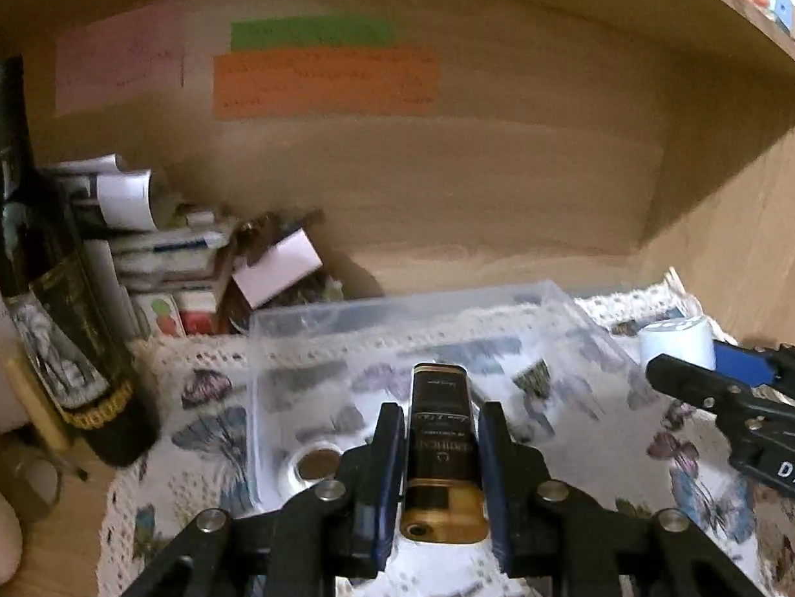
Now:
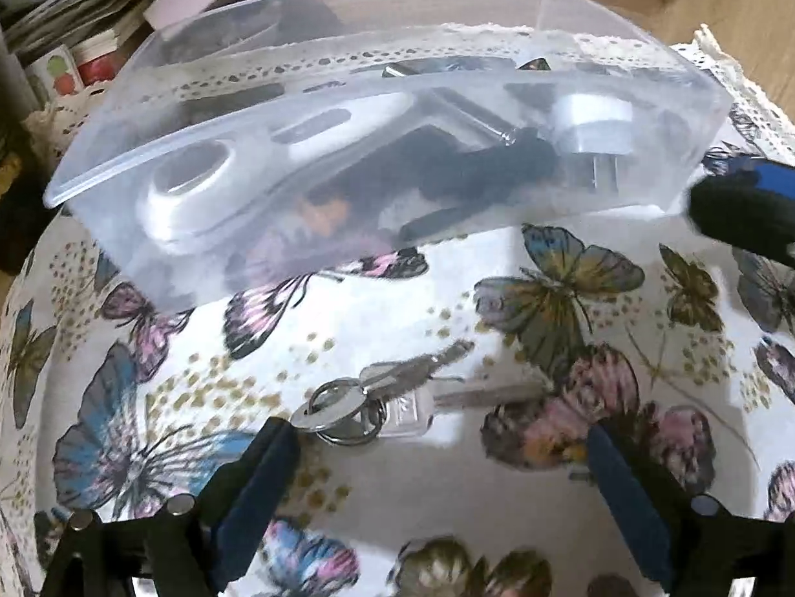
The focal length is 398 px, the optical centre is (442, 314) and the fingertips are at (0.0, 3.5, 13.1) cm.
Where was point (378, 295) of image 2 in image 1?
[441, 551]
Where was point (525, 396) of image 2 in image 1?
out of view
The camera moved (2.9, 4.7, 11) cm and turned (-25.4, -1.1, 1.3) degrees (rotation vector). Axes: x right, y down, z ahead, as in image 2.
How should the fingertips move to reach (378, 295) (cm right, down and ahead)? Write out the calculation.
In image 1: (441, 551)
Lens distortion: large, but it has little effect on this depth
With the camera's turn undone = (441, 551) rotated by (25.4, 1.1, -1.3) degrees = (451, 351)
Disparity in x = 451 - 378 = 73 px
Pixels from centre = 451 - 442 = 9 px
Depth = (focal length · move right - pixels from centre · move ahead) / disparity = (398 · 2.9 - 9 · 11) / 73 = (1154.2 - 99) / 73 = 1055.2 / 73 = 14.5 cm
Right of the camera = (x - centre x) · depth / focal length = (378 - 442) · 14.5 / 398 = -2.3 cm
Down from the camera = (y - centre y) · depth / focal length = (295 - 314) · 14.5 / 398 = -0.7 cm
From the fingertips = (right, down, depth) - fingertips = (-2.3, -0.7, 14.5) - (0.0, 3.5, 13.1) = (-2.3, -4.2, 1.4) cm
If I closed now, would that point be between the fingertips? no
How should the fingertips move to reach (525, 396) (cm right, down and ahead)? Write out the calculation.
In image 1: out of view, so can't triangulate
Depth ≈ 12.8 cm
Right of the camera = (x - centre x) · depth / focal length = (525 - 442) · 12.8 / 398 = 2.7 cm
Down from the camera = (y - centre y) · depth / focal length = (396 - 314) · 12.8 / 398 = 2.6 cm
From the fingertips = (right, down, depth) - fingertips = (2.7, 2.6, 12.8) - (0.0, 3.5, 13.1) = (2.7, -0.9, -0.3) cm
If I closed now, would that point be between the fingertips? maybe
